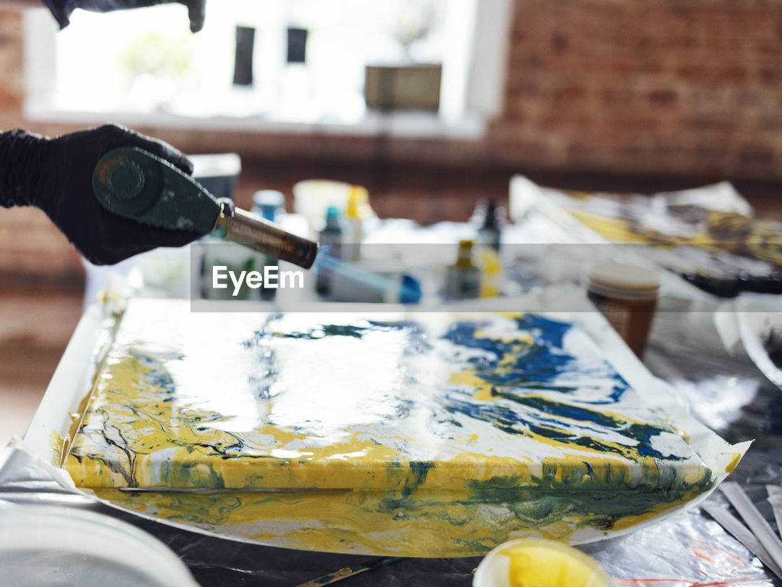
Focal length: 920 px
Of the painted canvas at <375, 429> and the blurred vase on windowsill at <406, 70>, the camera is farther from the blurred vase on windowsill.
From the camera's viewpoint, the closer of the spot at pixel <305, 498> and the black latex glove at <70, 186> is the spot at pixel <305, 498>.
The paint bottle at <271, 214> lies at roughly 123.1 centimetres from the camera.
The distance separating the paint bottle at <271, 214> and the painted canvas at <375, 429> is roughly 61.5 centimetres.
The depth gap between the spot at pixel <512, 483> and the farther spot at pixel <677, 92> is 166.3 centimetres.
Looking through the camera, the spot at pixel <453, 485> is about 62.1 centimetres away.
Taking depth into account, the blurred vase on windowsill at <406, 70> and the spot at pixel <453, 485> are 174.1 centimetres apart.
